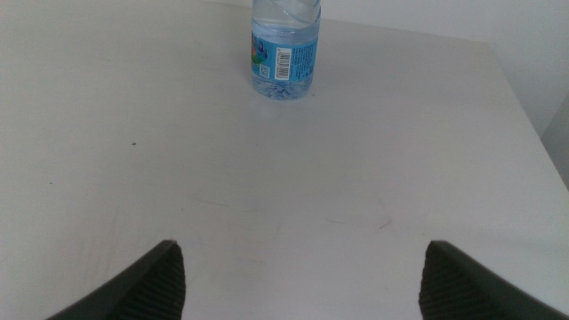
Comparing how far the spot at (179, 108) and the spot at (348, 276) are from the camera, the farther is the spot at (179, 108).
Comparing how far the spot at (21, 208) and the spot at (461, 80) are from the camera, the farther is the spot at (461, 80).
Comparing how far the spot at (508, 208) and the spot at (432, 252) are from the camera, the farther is the spot at (508, 208).
